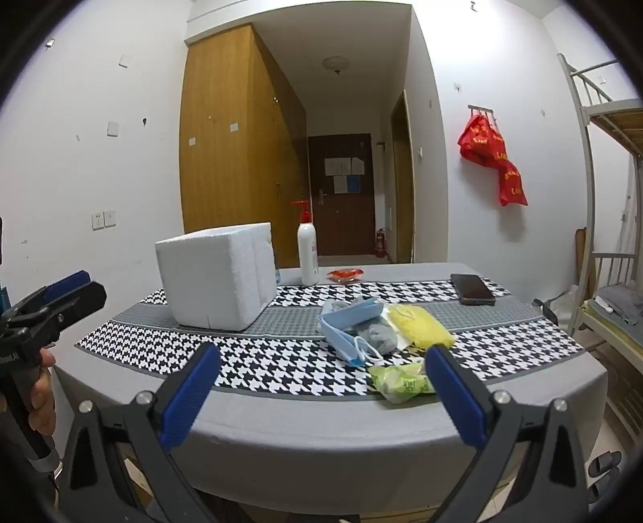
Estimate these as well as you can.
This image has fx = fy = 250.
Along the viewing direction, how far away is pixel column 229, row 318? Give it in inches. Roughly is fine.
~15 in
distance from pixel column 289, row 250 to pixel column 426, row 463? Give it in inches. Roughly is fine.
~99 in
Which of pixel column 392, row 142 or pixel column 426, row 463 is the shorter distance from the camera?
pixel column 426, row 463
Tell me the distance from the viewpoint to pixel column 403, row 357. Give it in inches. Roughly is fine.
~12 in
